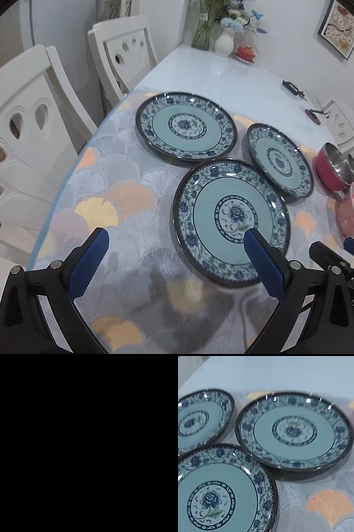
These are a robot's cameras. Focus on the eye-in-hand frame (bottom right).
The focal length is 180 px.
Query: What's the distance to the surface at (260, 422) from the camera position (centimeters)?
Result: 28.7
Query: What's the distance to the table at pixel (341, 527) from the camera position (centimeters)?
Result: 17.7
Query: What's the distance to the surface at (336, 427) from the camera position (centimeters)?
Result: 26.8
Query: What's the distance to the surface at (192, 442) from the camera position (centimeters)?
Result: 28.7
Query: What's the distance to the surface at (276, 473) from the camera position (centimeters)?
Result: 23.4
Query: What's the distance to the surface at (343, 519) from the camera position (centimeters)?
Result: 18.3
